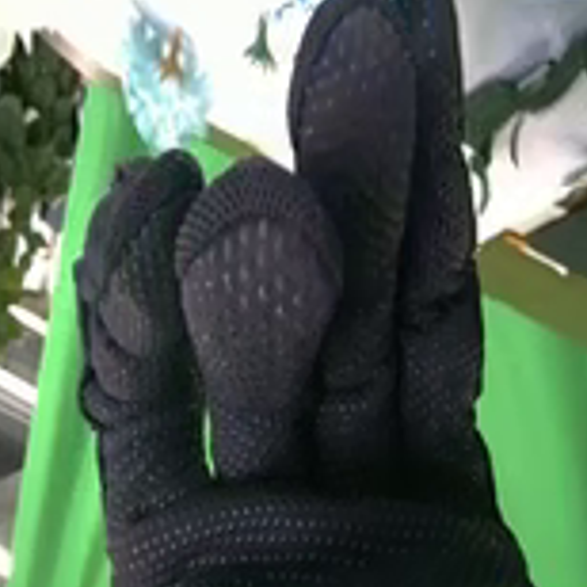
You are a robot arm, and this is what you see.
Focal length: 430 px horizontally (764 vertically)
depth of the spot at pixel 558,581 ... 1085 mm
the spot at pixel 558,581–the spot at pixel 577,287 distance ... 1084 mm
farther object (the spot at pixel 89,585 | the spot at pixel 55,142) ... The spot at pixel 55,142
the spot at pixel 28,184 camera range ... 2622 mm
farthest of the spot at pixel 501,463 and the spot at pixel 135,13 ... The spot at pixel 501,463
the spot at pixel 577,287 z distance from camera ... 229 mm
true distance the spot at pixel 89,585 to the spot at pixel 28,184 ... 1918 mm
